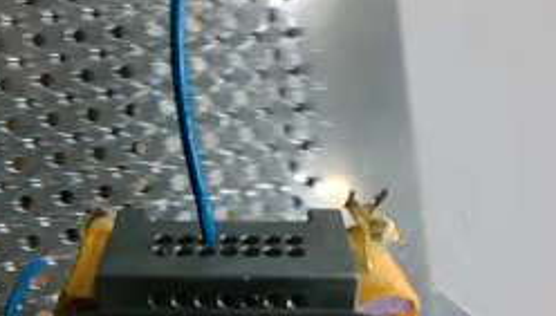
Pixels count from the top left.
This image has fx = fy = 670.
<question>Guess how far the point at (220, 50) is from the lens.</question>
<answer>around 35.5 centimeters</answer>
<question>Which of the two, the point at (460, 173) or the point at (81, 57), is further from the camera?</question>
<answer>the point at (460, 173)</answer>
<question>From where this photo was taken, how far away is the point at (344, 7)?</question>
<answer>around 37.2 centimeters</answer>
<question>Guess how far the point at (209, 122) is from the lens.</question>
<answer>around 35.4 centimeters</answer>
